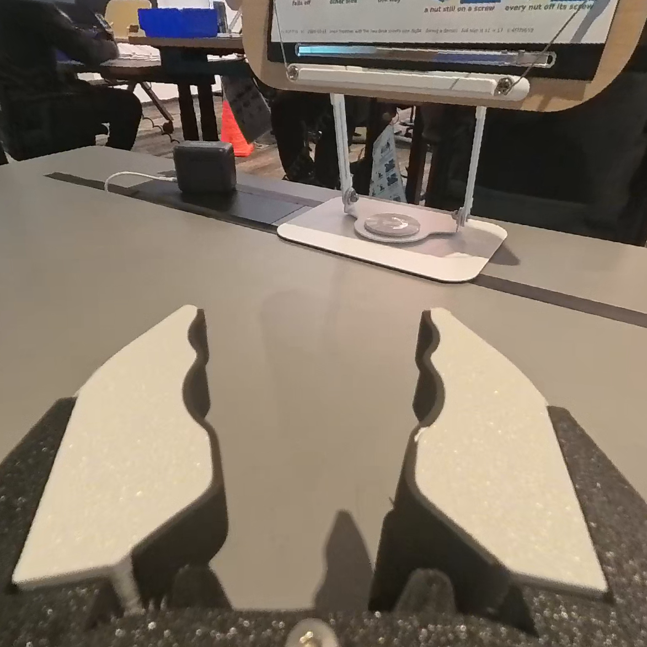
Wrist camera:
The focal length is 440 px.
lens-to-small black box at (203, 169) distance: 601 millimetres
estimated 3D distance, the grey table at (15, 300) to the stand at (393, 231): 362 millimetres
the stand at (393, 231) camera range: 481 millimetres
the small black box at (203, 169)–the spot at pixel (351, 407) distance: 450 millimetres
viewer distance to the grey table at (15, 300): 377 millimetres
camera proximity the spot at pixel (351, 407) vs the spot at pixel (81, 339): the spot at pixel (351, 407)
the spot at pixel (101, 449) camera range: 76 millimetres
